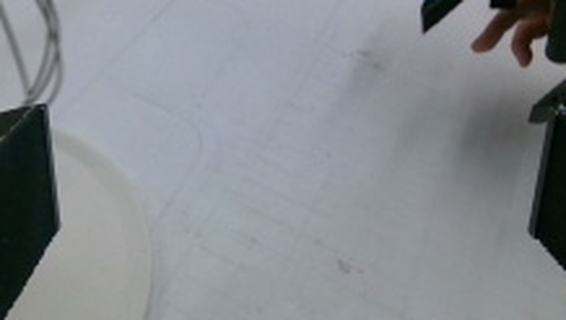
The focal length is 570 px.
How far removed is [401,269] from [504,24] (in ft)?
0.65

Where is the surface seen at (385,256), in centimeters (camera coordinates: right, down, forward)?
(6.2, 5.8, 36.1)

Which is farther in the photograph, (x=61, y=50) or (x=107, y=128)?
(x=61, y=50)

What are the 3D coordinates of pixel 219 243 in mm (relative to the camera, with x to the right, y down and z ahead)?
(-39, 49, 341)

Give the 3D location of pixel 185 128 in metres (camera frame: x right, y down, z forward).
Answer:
(-0.068, -0.022, 0.389)

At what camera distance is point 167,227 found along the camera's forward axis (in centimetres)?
33.9

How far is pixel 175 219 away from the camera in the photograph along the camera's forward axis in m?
0.34

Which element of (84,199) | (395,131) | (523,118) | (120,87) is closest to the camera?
(84,199)

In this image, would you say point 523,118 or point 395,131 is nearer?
point 395,131

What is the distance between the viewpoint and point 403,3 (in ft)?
1.77

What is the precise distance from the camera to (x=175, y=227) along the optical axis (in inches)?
13.40

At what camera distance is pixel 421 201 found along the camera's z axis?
394mm

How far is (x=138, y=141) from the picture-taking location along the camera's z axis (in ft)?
1.22

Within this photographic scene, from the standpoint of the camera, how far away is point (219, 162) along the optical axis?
0.38 meters

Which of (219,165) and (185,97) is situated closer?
(219,165)

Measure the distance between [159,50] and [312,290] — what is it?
0.22 meters

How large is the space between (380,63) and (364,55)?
0.57 inches

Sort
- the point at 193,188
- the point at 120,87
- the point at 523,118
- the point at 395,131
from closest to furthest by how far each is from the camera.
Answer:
1. the point at 193,188
2. the point at 120,87
3. the point at 395,131
4. the point at 523,118

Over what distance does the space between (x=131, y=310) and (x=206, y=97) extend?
17.2cm

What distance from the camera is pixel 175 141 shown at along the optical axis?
37.9 cm

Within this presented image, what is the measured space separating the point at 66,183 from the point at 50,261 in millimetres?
51

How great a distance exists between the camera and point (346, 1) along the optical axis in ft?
1.71

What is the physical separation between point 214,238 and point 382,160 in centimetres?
13.9
